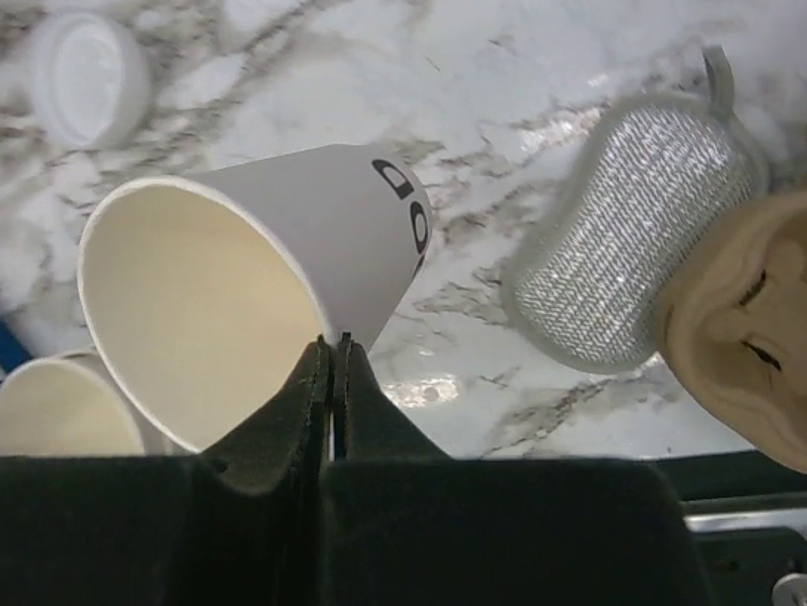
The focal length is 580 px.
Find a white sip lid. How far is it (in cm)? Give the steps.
Position in the image: (88, 68)
Endpoints: (90, 12), (90, 147)
Size in the image = 147 − 12 = 135 px
True size ≈ 8.8 cm
Depth = focal length × true size / size in the image = 580 × 8.8 / 135 = 37.8 cm
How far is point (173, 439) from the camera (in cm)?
17.8
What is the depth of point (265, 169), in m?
0.166
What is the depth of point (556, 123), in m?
0.332
